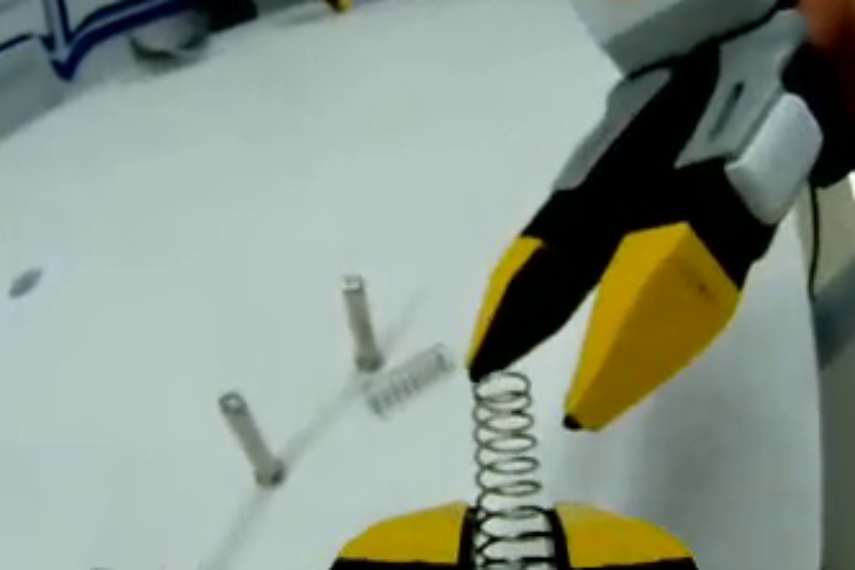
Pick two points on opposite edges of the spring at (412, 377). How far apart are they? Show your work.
Actual size: about 5.0 cm
Edges: (369, 400), (451, 358)
Size in the image = sqrt((451 - 369)^2 + (400 - 358)^2) = 92 px
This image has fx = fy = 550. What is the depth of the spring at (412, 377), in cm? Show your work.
Distance = focal length * actual size / size in the image = 550 * 5.0 / 92 = 29.9 cm
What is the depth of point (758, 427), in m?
0.254
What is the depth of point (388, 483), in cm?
23.3
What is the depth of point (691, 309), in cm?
12.6
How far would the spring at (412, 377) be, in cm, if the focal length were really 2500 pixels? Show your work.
Distance = focal length * actual size / size in the image = 2500 * 5.0 / 92 = 135.9 cm
